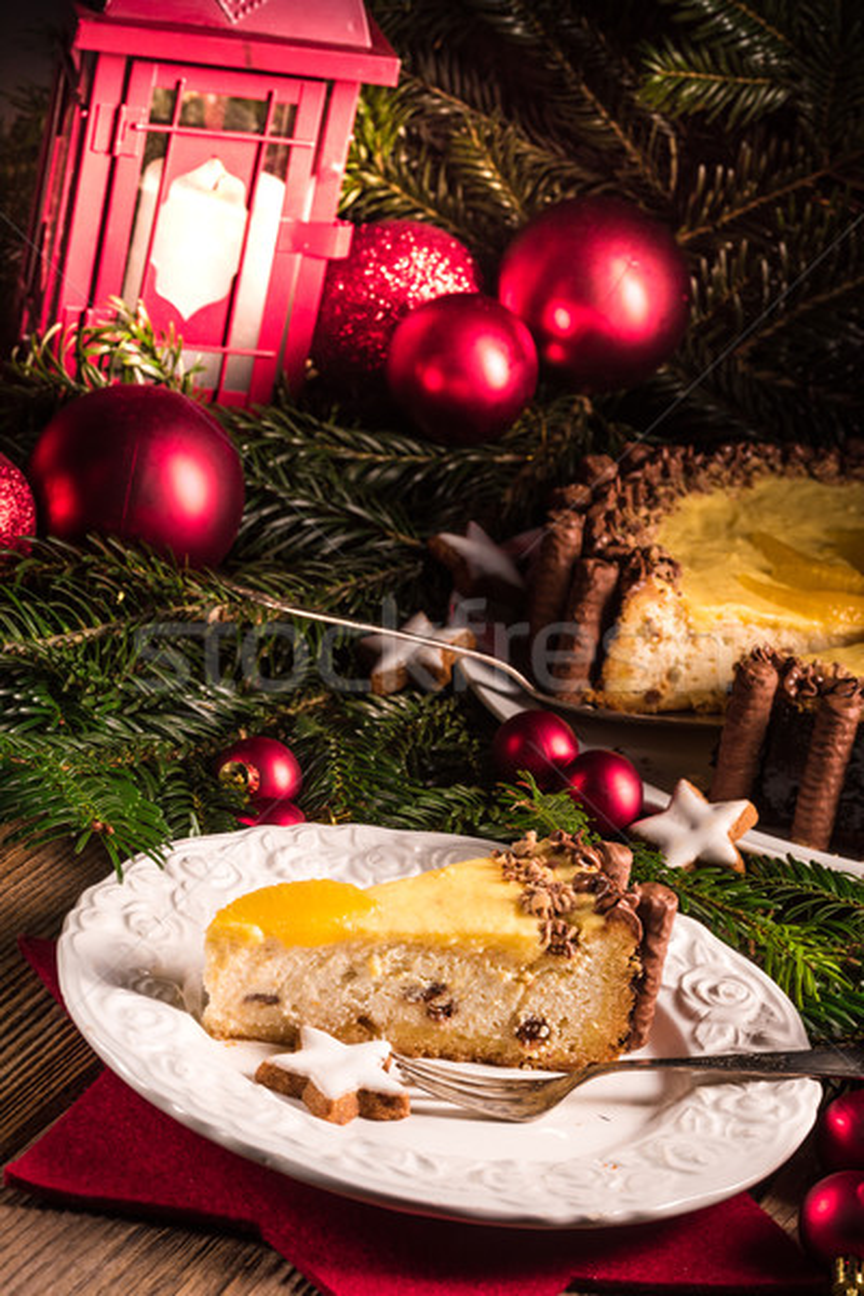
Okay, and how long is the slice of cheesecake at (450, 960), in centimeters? Approximately 12.7 cm.
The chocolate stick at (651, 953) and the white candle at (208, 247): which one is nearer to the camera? Should be the chocolate stick.
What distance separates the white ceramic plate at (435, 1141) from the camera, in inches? It's 23.1 in away.
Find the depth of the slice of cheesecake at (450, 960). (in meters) About 0.634 m from the camera.
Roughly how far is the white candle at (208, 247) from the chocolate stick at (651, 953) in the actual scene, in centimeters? 38.1 cm or so.
